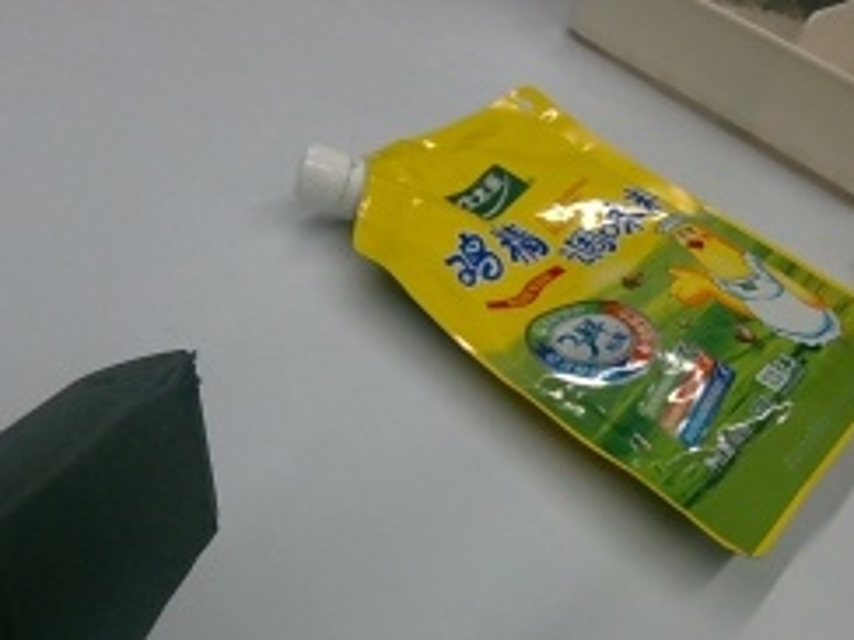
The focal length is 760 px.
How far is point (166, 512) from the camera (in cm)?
7.9
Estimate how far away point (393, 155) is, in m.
0.288
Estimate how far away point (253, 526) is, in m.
0.190
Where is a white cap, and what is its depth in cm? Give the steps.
Location: (330, 176)
Edge pixels: (298, 171), (361, 192)
Span in the image = √((361 - 298)² + (192 - 171)²) = 66 px
Real span ≈ 2.1 cm
Distance from the camera = focal length · real span / span in the image = 760 · 2.1 / 66 = 24.2 cm
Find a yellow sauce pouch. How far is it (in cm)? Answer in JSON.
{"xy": [705, 358], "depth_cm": 23.5}
